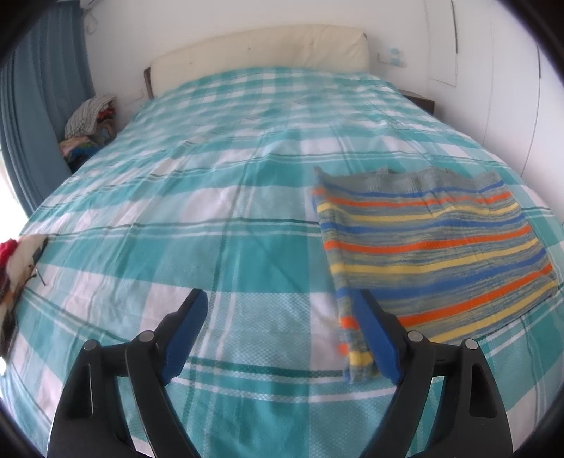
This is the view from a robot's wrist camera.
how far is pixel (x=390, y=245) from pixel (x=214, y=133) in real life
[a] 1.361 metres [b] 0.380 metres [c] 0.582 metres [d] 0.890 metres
c
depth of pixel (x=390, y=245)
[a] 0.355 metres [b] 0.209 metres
b
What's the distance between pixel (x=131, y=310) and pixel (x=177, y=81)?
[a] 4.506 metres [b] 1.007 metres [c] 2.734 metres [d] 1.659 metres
d
